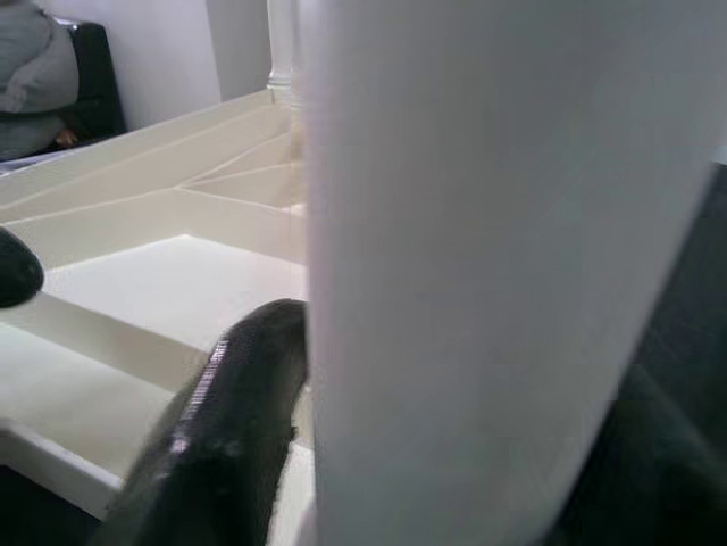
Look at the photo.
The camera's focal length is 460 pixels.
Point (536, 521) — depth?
6.0 cm

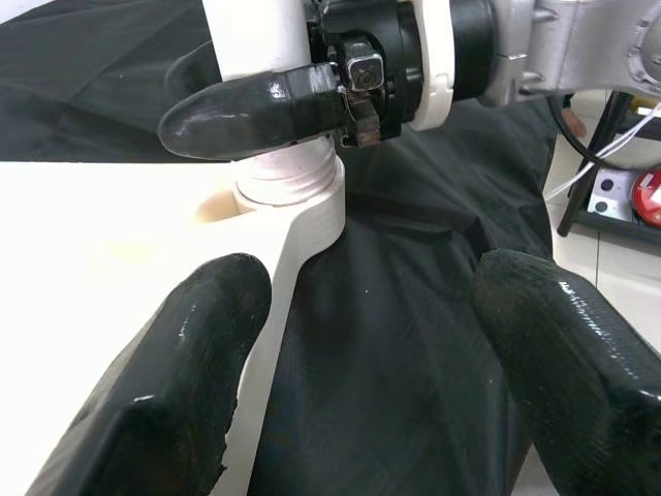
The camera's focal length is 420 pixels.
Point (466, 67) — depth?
15.1 cm

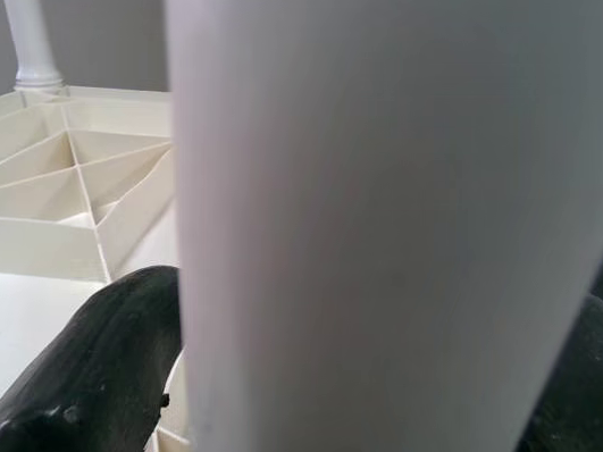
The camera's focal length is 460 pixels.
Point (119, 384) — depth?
6.0 cm

